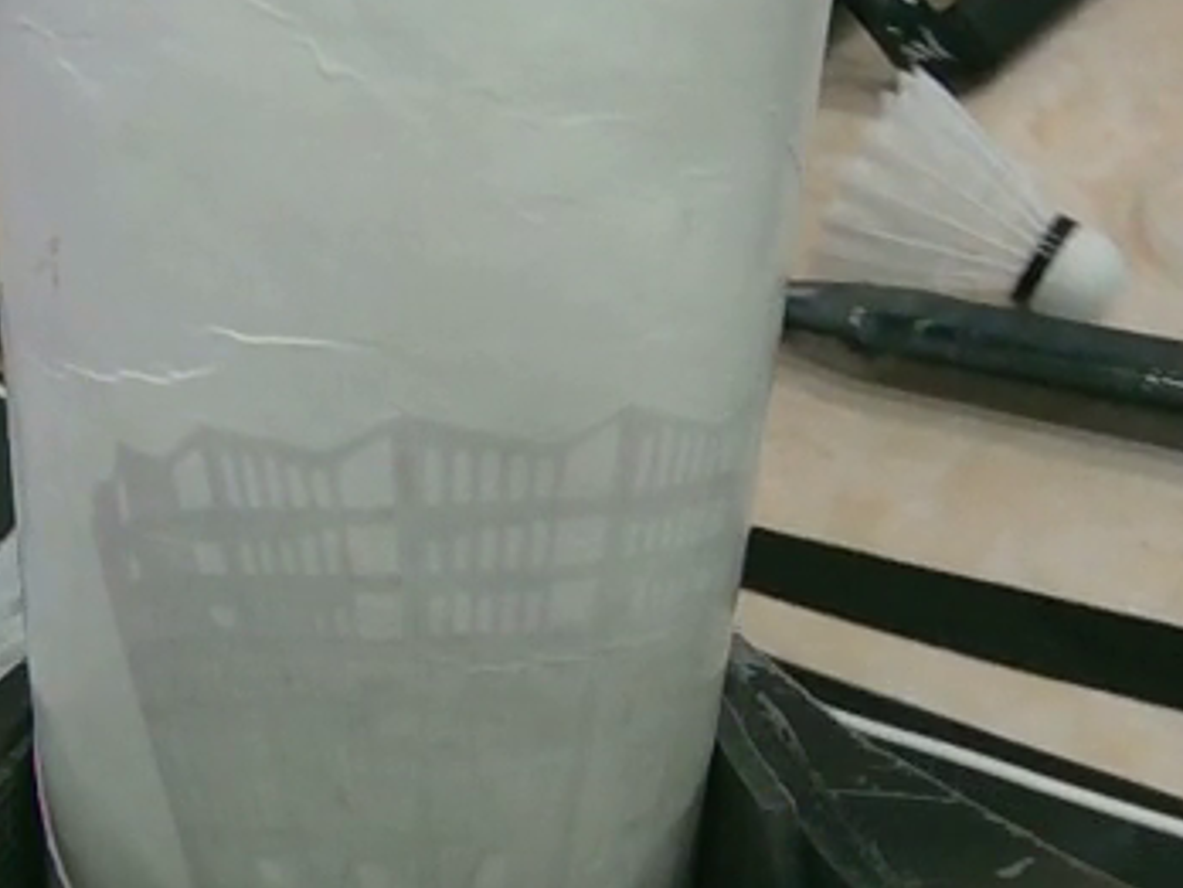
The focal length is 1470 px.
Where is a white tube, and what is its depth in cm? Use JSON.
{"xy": [392, 263], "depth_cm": 8.0}
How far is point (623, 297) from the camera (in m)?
0.08
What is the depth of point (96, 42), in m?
0.08
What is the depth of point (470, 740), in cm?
8.9
